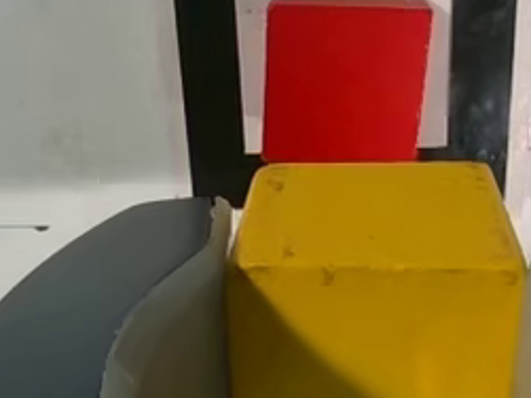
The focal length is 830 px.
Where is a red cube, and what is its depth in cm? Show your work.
Pixel: (345, 47)
Edge pixels: (266, 74), (423, 78)
Apparent size = sqrt((423 - 266)^2 + (78 - 74)^2) = 157 px
True size: about 3.9 cm
Depth = focal length * true size / apparent size = 830 * 3.9 / 157 = 20.6 cm
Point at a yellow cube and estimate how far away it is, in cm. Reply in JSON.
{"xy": [377, 276], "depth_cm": 10.5}
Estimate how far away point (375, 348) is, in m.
0.109
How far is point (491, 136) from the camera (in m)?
0.248
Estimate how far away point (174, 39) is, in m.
0.248
